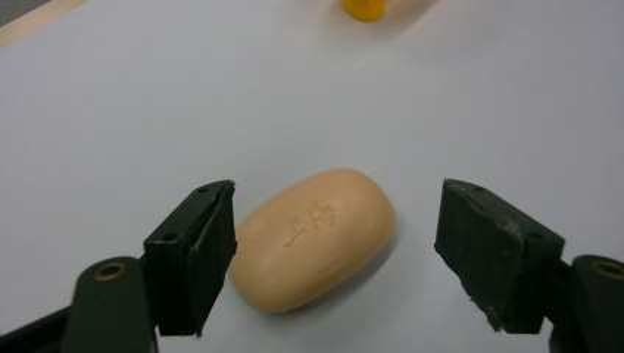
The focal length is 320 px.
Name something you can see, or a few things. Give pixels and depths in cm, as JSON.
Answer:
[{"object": "soap", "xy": [312, 237], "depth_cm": 16.0}]

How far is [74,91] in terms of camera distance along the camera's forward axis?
0.29 m

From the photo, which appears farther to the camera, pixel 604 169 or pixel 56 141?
pixel 56 141

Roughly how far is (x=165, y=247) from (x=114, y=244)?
0.17 meters

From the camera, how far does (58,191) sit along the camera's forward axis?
0.768 feet

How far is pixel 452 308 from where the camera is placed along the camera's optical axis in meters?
0.16

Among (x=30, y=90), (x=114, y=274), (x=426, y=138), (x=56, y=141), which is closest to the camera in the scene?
(x=114, y=274)

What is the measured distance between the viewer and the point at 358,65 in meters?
0.26

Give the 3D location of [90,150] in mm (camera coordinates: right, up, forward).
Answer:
(-175, 21, 251)

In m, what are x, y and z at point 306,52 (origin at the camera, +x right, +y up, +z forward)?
(-0.005, 0.107, 0.273)

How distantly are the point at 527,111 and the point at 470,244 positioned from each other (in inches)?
7.09

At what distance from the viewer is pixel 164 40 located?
0.31 m

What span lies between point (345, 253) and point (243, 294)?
5.5 cm

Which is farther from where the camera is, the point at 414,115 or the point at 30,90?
the point at 30,90

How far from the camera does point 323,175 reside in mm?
181

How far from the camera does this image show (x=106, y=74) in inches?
11.76

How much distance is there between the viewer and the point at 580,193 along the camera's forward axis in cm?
18.2

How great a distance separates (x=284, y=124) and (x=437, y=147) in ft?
0.35
